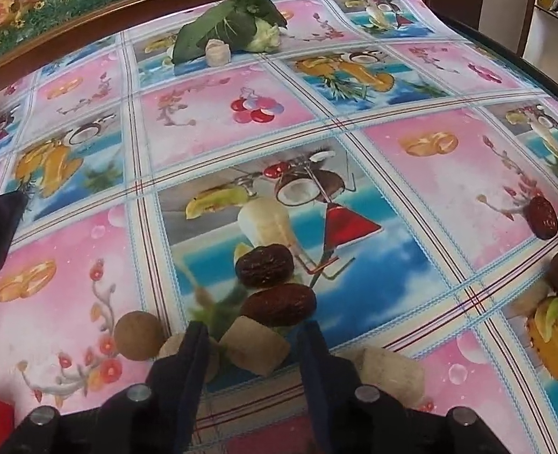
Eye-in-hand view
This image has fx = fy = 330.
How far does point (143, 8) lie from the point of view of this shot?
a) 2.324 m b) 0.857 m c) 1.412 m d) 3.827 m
b
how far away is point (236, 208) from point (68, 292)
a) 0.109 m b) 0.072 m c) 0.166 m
a
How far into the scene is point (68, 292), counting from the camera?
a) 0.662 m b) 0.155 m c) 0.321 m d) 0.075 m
b
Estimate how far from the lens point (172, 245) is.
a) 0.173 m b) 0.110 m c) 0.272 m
a
